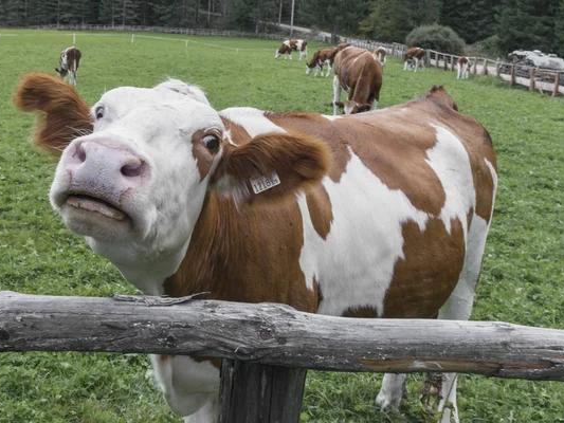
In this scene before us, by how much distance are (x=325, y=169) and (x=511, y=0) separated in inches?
2431

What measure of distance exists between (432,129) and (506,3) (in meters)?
59.8

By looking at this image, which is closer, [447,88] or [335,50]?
[447,88]

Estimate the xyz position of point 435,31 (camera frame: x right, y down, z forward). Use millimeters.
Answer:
(12176, -14326, 47992)

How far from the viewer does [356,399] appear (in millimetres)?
4640

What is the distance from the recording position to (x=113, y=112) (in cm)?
255

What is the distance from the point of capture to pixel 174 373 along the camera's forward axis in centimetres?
294

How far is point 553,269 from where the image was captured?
7.35 metres

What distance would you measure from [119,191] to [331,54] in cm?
2893

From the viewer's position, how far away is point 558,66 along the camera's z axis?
3622 centimetres

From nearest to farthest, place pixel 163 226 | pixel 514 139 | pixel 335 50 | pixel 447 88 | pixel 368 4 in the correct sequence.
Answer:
pixel 163 226, pixel 514 139, pixel 447 88, pixel 335 50, pixel 368 4

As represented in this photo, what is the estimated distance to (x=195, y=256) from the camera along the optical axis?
2.88 metres

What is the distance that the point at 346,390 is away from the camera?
184 inches

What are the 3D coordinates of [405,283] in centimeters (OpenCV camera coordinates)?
(78, 46, 381)

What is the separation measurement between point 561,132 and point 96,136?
52.1 ft

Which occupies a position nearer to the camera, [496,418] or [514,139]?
[496,418]

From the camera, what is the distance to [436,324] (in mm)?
2097

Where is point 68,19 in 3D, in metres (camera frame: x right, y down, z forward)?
(-26.52, -23.82, 73.89)

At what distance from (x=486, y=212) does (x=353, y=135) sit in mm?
1446

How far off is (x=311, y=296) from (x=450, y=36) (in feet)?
159

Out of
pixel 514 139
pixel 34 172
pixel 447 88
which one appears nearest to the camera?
pixel 34 172

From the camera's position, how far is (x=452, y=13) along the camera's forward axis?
66.0m
